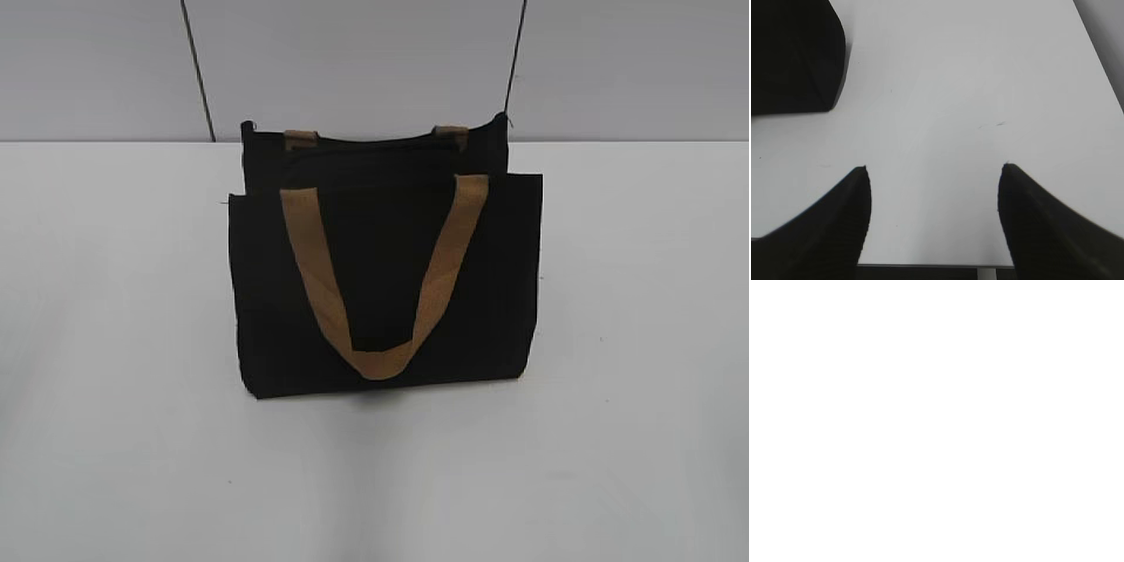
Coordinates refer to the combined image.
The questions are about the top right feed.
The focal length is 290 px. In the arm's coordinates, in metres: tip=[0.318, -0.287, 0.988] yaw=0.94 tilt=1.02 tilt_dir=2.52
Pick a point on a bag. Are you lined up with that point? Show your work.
Bag: pixel (792, 58)
Where the gripper would land, going straight down: (938, 268)
Error right in the picture ≈ -0.151 m
Error up in the picture ≈ 0.190 m
Picture right, in the arm's axes = (cos(yaw), sin(yaw)) = (cos(0.94), sin(0.94)) = (0.590, 0.808)
Picture up, in the arm's axes = (-sin(yaw), cos(yaw)) = (-0.808, 0.590)
Move = error right * picture right + error up * picture up = -0.151 * (0.590, 0.808) + 0.190 * (-0.808, 0.590) = (-0.243, -0.010) m
Goal = tip + move = (0.318, -0.287) + (-0.243, -0.010) = (0.075, -0.297) m
Distance to move = sqrt((-0.243)^2 + (-0.010)^2) = 0.243 m
Lined up (within 0.02 m)? 0.243 >= 0.02, so no
